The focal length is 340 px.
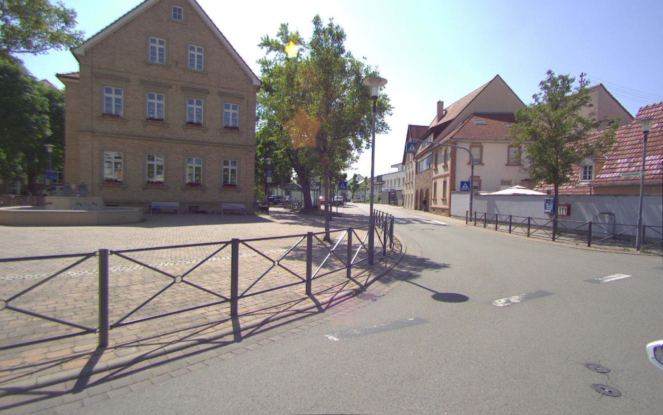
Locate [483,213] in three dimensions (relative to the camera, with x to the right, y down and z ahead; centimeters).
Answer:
(1107, 26, 2514)

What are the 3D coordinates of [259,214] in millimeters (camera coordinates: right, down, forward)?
(-5143, 280, 23463)

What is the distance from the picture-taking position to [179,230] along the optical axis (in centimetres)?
1258

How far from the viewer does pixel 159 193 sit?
23803 millimetres

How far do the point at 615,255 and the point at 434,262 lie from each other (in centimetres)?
594

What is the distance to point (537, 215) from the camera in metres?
20.0

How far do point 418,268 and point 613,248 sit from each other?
9.12 m

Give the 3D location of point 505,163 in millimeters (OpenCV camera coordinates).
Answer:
(16288, -4265, 32343)

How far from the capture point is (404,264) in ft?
29.1

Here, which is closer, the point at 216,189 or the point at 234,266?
the point at 234,266

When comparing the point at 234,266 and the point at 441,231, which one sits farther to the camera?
the point at 441,231

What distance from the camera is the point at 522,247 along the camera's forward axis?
1175 cm

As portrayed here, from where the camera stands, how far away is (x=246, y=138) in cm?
2607

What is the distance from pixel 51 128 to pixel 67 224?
36640 mm

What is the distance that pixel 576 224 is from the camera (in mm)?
17469

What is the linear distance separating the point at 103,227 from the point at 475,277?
12.7 metres

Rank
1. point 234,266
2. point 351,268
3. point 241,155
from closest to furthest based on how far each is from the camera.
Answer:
point 234,266
point 351,268
point 241,155

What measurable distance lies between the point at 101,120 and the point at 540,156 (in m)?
26.4

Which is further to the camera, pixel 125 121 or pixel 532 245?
pixel 125 121

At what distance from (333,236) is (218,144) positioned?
16.0 m

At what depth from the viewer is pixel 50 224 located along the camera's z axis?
43.8ft

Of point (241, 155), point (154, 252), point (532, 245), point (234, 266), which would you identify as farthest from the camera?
point (241, 155)

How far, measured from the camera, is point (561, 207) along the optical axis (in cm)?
1816
